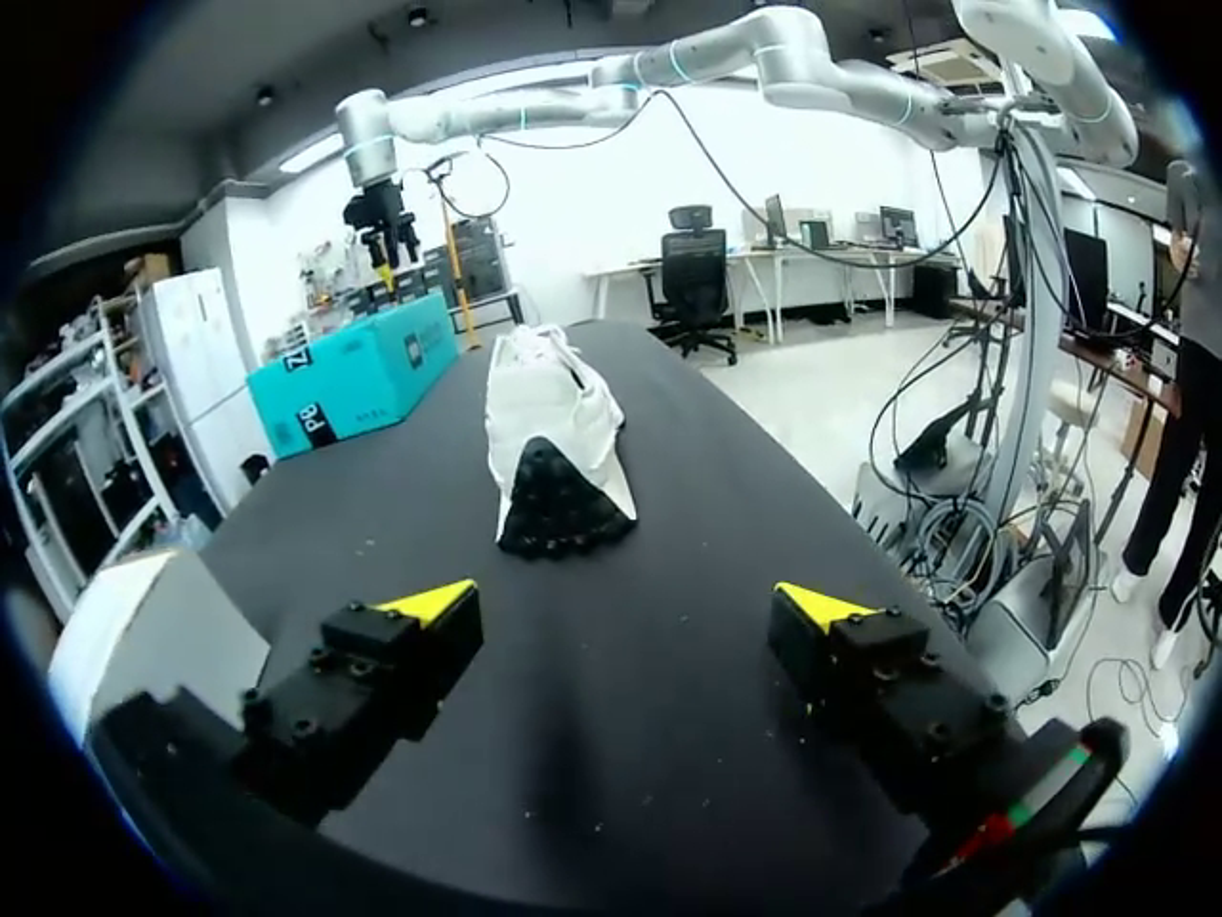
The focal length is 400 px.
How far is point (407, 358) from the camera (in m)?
0.57
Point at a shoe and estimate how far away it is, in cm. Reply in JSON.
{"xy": [554, 419], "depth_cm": 21.2}
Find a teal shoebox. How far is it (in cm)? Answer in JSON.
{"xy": [358, 381], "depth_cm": 48.4}
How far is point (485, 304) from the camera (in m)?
2.67
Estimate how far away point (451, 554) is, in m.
0.26
